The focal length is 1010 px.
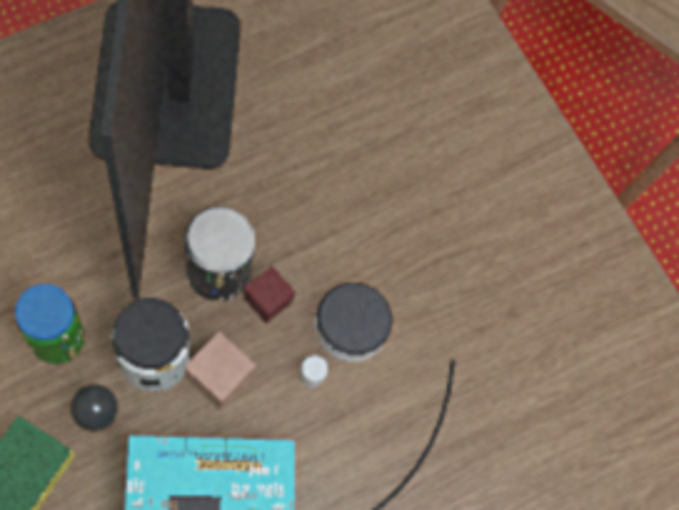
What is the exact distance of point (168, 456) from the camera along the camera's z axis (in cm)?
99.2

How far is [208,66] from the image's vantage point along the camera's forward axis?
48.72 inches

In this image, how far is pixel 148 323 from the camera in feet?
3.346

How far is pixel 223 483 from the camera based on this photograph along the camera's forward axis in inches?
38.97

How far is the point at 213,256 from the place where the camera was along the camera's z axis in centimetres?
104.6

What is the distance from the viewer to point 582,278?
47.79 inches
